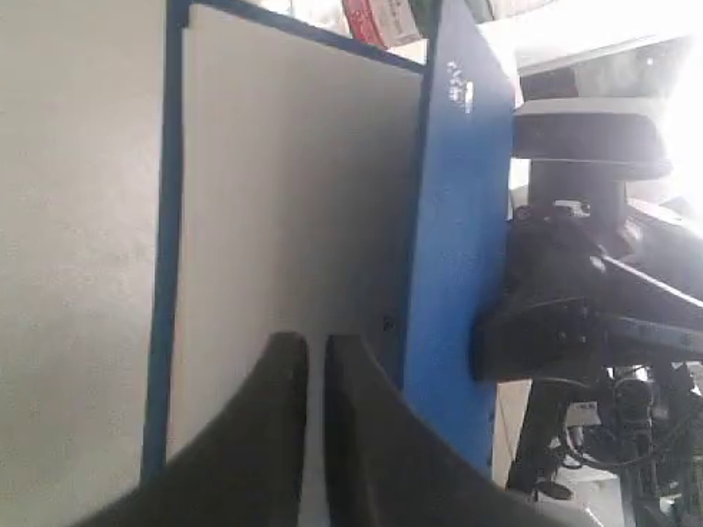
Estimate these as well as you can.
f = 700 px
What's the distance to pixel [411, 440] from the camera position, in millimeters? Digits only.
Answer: 85
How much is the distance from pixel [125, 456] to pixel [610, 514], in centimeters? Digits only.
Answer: 146.1
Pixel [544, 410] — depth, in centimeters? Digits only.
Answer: 128.8
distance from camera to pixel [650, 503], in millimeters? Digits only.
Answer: 1311
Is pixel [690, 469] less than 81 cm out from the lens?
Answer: nope
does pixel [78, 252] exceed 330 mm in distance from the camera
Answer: nope
